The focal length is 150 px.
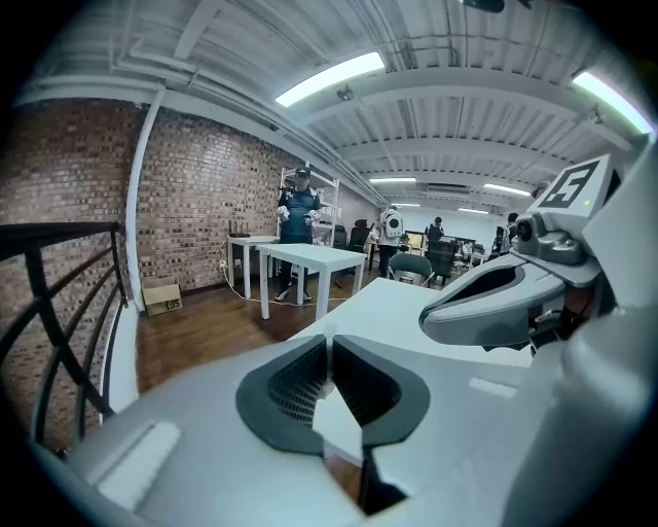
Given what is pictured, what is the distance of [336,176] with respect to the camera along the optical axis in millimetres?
3914

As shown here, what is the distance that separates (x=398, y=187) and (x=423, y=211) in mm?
1171

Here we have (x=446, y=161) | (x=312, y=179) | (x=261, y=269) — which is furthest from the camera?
(x=446, y=161)

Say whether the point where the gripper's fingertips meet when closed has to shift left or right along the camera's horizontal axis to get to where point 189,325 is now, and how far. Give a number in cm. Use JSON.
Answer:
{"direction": "left", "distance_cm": 133.0}

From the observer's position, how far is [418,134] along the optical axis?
225.8 cm

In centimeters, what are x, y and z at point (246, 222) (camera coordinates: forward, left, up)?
(213.6, 125.6, 59.0)

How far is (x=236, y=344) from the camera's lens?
42.82 inches

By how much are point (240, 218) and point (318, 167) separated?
220.9cm

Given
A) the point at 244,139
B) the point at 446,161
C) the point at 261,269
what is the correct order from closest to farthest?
the point at 261,269, the point at 244,139, the point at 446,161

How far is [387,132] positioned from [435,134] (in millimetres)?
945

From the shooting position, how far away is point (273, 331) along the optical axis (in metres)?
1.34

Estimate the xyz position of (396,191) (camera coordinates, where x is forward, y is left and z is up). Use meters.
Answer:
(4.899, -2.308, 2.439)

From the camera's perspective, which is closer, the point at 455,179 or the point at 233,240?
the point at 233,240

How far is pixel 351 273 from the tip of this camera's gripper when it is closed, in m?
3.29

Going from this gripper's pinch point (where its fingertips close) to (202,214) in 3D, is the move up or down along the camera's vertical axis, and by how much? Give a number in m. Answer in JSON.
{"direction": "up", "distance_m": 0.645}

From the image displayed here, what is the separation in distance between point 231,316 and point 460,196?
647.3cm

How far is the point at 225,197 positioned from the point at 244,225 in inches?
19.48

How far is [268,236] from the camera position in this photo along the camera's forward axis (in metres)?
2.36

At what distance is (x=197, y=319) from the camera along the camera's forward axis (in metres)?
1.23

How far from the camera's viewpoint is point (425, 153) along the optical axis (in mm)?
2447

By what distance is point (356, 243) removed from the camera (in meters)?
3.20

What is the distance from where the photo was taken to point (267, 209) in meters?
2.42

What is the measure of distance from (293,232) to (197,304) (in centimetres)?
142.8

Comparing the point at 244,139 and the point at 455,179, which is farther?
the point at 455,179

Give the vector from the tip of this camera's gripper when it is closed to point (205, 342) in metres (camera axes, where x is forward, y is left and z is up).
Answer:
(0.892, 1.044, -0.614)

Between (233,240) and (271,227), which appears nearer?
(233,240)

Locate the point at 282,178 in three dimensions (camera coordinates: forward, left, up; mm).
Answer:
(2453, 828, 1453)
